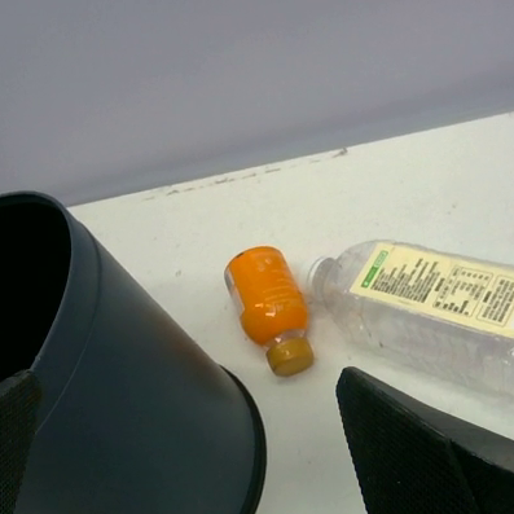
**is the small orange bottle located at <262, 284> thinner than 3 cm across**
no

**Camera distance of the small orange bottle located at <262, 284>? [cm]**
46.4 cm

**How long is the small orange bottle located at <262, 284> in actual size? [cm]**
12.3 cm

